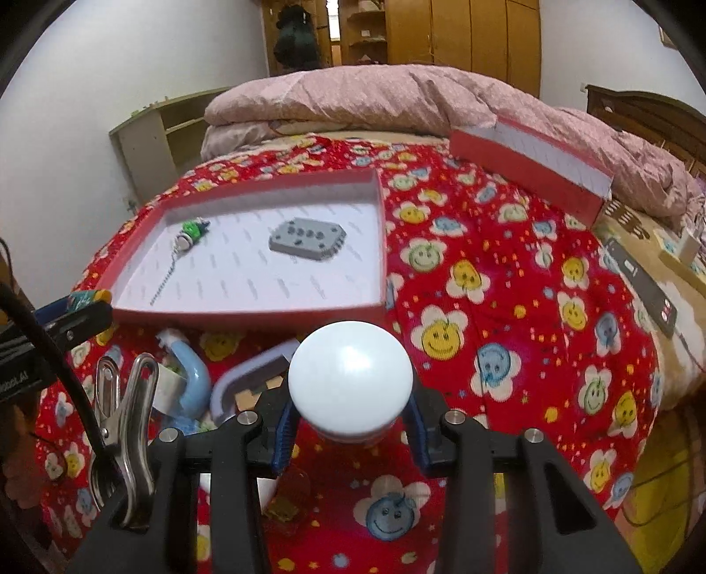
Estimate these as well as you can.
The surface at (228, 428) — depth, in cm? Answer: approx. 6.9 cm
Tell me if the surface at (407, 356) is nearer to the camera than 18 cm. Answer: yes
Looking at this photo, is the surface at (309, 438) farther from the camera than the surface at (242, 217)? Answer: no
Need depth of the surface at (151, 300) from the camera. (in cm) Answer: approx. 20.6 cm
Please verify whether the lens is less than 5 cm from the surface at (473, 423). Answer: no
